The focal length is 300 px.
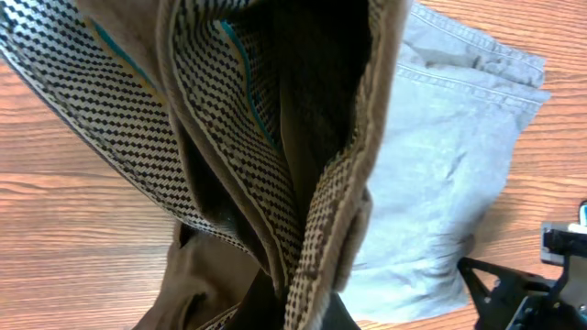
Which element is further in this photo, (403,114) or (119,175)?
(403,114)

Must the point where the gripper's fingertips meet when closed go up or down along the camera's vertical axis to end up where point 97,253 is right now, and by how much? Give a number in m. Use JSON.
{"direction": "down", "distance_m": 0.046}

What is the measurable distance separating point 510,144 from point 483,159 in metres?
0.037

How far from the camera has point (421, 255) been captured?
35.6cm

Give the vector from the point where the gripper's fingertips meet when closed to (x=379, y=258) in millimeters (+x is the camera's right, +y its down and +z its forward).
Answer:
(98, 73, 248)

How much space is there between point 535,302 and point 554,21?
0.281 metres

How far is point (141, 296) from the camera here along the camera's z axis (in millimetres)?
292

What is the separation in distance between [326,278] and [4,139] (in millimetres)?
287

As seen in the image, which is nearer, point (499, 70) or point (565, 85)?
point (499, 70)

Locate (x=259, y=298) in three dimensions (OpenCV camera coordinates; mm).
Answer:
(-8, 29, 65)

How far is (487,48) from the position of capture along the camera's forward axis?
29.8 centimetres

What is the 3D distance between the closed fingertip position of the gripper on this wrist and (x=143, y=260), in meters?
0.242

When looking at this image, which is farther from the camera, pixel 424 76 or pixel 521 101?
pixel 521 101

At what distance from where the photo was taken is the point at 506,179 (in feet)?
1.157

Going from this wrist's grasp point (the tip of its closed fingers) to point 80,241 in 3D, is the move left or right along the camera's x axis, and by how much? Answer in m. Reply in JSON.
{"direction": "left", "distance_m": 0.191}

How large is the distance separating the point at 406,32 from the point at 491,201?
228 millimetres

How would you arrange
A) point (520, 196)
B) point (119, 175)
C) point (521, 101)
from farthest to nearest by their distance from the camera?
point (520, 196) → point (521, 101) → point (119, 175)

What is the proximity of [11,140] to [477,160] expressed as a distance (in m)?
0.441

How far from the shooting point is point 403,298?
37.0cm

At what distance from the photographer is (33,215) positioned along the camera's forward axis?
0.817 feet

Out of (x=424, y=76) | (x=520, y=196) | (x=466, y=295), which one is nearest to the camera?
(x=424, y=76)

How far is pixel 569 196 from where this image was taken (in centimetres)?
38.5

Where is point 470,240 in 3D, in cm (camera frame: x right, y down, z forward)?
(21.8, 9.3, 36.7)

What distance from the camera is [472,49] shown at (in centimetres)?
29.5

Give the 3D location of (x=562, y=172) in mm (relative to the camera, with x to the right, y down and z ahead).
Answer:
(336, 9, 370)

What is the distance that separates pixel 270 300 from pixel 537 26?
0.389 meters

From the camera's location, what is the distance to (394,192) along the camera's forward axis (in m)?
0.323
